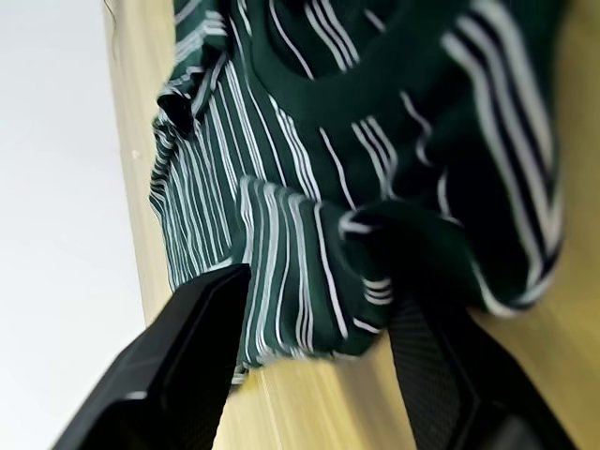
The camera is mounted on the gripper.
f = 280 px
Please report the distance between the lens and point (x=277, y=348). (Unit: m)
About 0.136 m from the camera.
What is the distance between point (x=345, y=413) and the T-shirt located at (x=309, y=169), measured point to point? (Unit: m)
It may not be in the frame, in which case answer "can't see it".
Roughly 0.103 m.
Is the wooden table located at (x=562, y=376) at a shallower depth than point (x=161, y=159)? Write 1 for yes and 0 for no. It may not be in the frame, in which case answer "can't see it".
1
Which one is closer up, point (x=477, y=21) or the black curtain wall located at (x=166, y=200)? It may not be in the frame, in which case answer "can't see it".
can't see it
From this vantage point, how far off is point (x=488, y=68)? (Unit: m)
It's about 0.066 m away.
